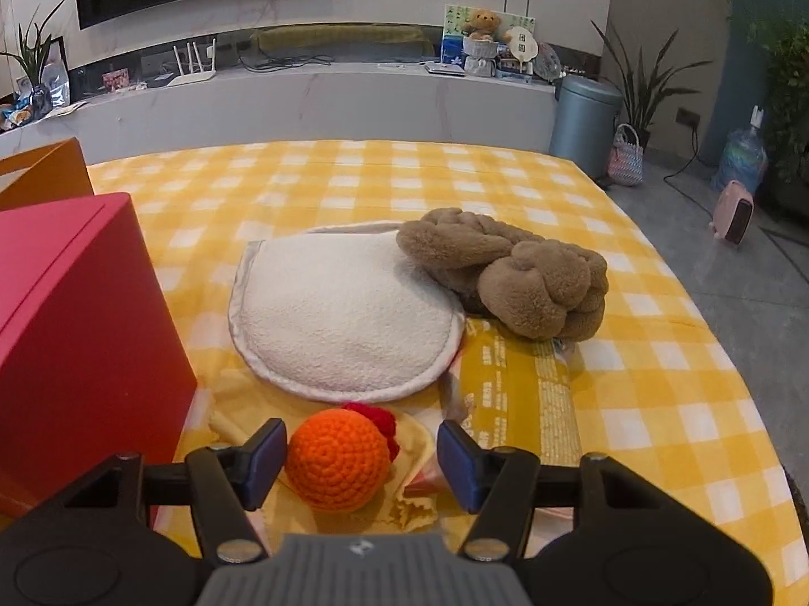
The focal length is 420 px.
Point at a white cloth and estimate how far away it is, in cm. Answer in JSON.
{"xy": [335, 317], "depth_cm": 21.2}
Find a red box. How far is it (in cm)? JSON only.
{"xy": [53, 359], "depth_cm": 10.5}
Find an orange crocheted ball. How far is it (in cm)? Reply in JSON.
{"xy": [338, 456], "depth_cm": 11.9}
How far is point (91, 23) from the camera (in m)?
1.19
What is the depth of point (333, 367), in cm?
19.9
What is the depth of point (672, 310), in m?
0.27
